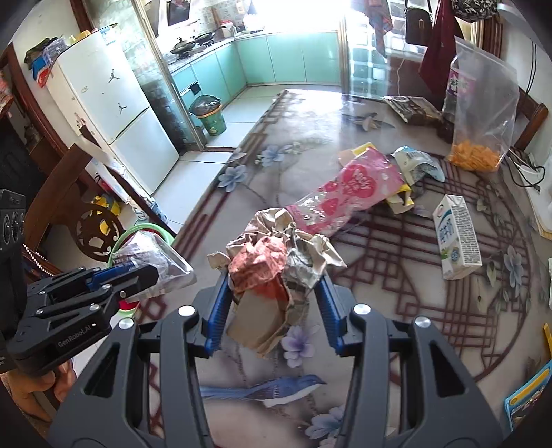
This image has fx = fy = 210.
I want to know how far the yellow wrapper at (400, 200) is from pixel (203, 128).
around 78.4 in
What's the depth to the table at (311, 114)?
around 18.8 in
From the camera, how far is the yellow wrapper at (400, 200)?
around 10.3 in
Between the pink snack bag at (348, 193) and pixel (232, 365), which is nearer the lens?
pixel (232, 365)
How much distance lies between pixel (165, 286) and the white milk carton at (455, 238), point to point?
around 13.1 in
